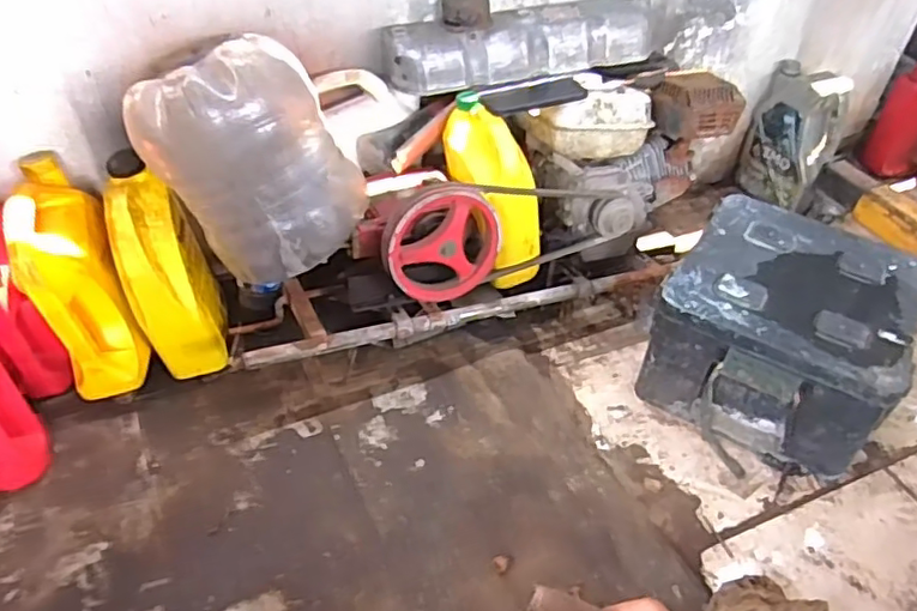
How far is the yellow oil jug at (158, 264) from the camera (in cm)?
109.7
